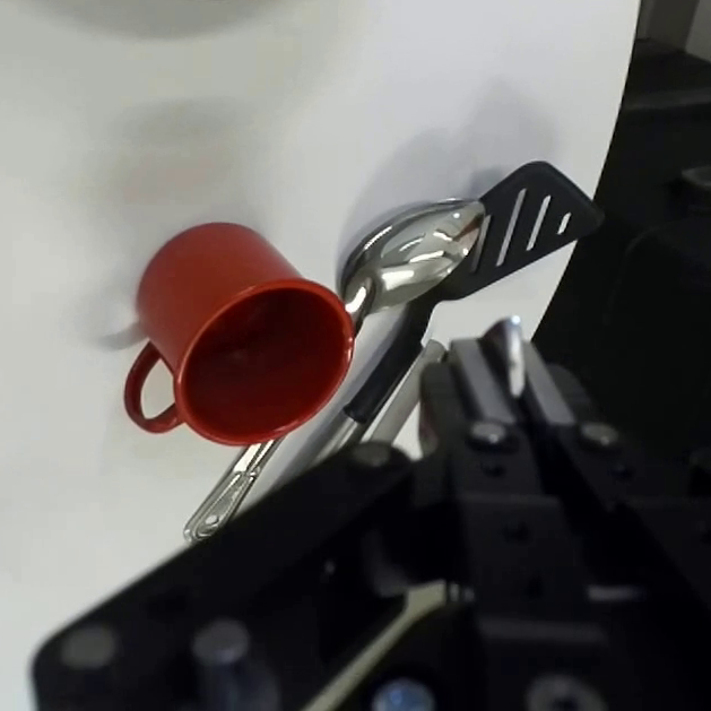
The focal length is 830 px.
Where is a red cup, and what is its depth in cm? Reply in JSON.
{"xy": [261, 360], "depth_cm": 41.3}
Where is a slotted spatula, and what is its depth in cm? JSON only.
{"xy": [529, 224], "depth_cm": 45.5}
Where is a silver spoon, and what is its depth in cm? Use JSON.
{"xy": [509, 346], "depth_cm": 16.4}
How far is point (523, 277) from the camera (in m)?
0.513
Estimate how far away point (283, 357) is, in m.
0.408
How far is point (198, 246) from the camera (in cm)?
39.2
